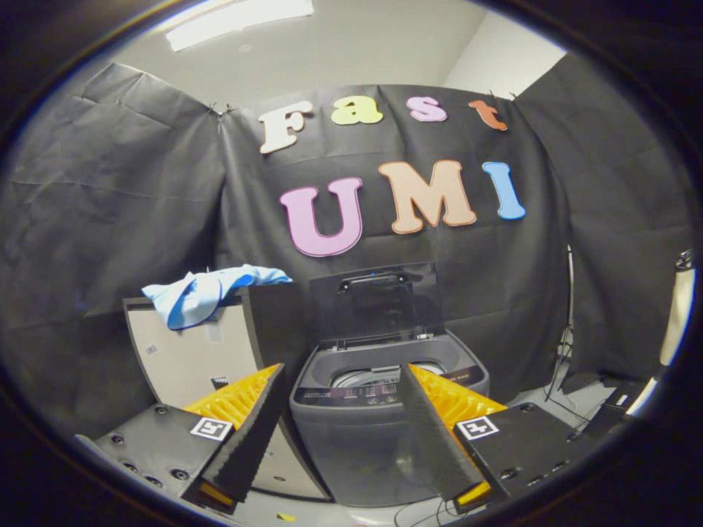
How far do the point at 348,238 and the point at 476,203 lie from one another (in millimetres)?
499

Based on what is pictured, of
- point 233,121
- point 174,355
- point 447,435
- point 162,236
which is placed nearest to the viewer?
point 447,435

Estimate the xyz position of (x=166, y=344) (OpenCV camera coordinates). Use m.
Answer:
(-0.330, 0.161, 0.309)

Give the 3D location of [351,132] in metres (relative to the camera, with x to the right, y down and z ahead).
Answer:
(0.000, -0.610, 0.833)

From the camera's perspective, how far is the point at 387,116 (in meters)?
0.831

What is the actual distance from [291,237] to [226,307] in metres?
0.545

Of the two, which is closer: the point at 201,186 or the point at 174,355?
the point at 174,355

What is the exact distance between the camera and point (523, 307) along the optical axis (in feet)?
2.422

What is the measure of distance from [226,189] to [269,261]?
1.236 ft

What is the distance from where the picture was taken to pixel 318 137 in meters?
0.839

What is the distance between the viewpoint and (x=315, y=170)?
0.829 m

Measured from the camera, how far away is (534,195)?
0.765 metres

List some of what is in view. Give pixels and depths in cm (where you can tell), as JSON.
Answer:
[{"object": "light blue cloth garment", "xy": [205, 293]}, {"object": "beige box", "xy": [187, 358], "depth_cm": 30.9}, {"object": "small grey top-loading washing machine", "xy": [381, 432]}]

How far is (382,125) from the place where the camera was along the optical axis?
828 mm

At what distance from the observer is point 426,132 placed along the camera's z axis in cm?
81.4

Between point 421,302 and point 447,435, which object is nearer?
point 447,435

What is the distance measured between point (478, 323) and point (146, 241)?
1120 millimetres

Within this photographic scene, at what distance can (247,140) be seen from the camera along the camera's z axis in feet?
2.776
